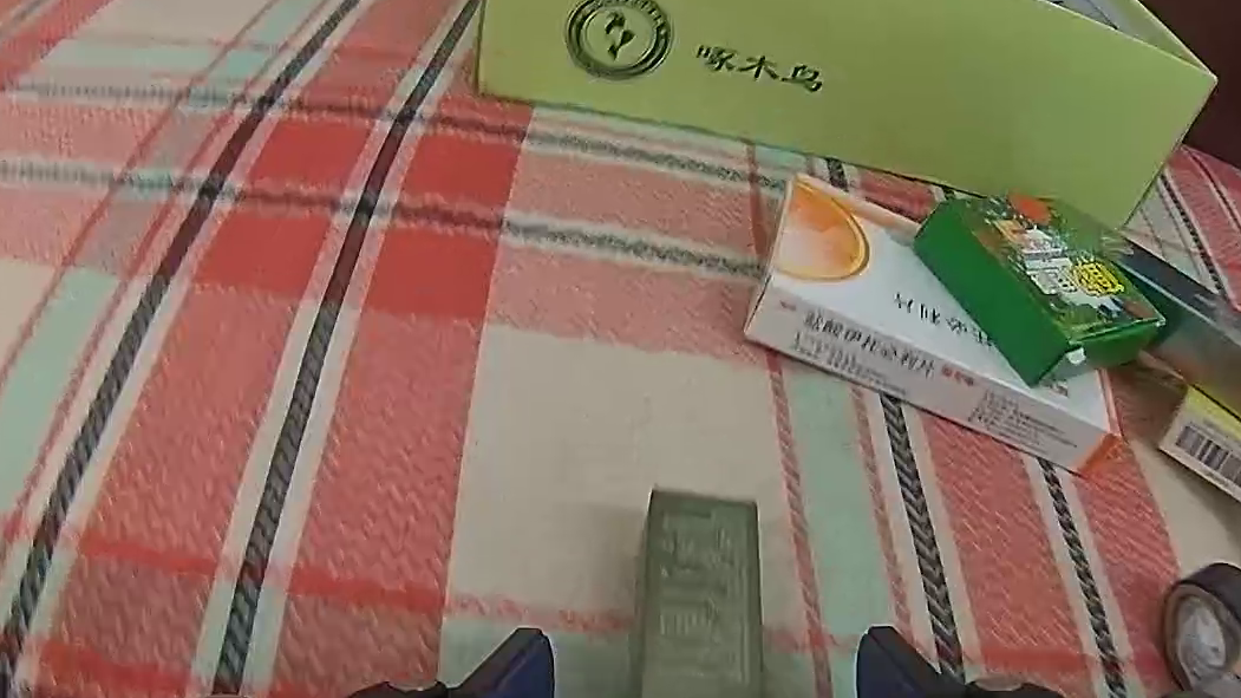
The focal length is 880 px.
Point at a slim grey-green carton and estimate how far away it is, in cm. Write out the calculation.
Location: (698, 647)
Edge pixels: (634, 649), (763, 656)
Apparent size = sqrt((763 - 634)^2 + (656 - 649)^2) = 129 px
Physical size ≈ 2.2 cm
Distance = focal length * physical size / apparent size = 880 * 2.2 / 129 = 15.0 cm
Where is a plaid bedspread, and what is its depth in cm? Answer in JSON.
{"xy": [126, 293], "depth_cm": 19.6}
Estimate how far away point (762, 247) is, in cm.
27.4
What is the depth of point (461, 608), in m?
0.172
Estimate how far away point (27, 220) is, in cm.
20.0
